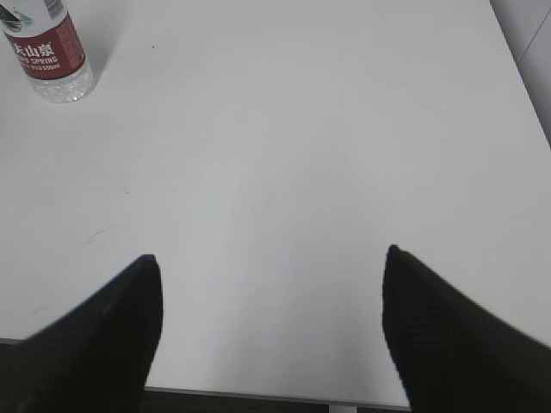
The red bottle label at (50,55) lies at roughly 40 cm from the camera.
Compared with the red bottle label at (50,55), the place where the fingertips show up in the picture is lower.
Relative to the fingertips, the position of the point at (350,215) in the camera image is higher.
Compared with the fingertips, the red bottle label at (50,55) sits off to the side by 21 cm left.
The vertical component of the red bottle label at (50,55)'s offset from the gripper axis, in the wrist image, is 2 cm up.
